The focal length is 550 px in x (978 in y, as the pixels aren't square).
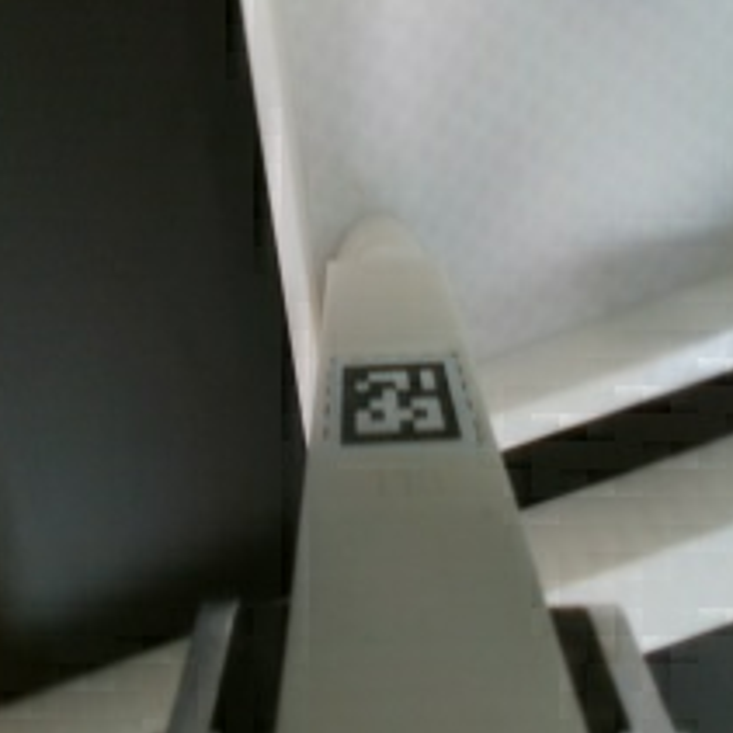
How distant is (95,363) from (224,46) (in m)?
0.073

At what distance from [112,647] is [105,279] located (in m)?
0.079

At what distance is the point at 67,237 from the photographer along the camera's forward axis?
174mm

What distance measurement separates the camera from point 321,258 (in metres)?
0.176

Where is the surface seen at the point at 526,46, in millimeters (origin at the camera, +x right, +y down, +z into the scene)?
(49, -55, 167)

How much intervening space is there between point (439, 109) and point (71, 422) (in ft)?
0.441

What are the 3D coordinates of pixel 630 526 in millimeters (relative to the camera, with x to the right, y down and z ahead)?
(89, 30, 186)

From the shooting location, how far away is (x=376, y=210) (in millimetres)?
175

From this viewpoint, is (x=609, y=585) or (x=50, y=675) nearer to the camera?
(x=609, y=585)

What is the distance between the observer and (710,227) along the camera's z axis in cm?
18.1

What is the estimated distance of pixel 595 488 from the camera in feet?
0.654

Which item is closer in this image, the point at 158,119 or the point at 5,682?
the point at 158,119

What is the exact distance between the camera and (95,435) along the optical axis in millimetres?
187

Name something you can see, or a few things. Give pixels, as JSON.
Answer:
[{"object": "gripped leg", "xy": [408, 491]}]

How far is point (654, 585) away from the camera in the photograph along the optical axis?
17.5 cm

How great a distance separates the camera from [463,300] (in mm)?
182

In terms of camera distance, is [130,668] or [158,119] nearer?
[158,119]

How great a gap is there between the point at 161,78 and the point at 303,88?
0.043 m
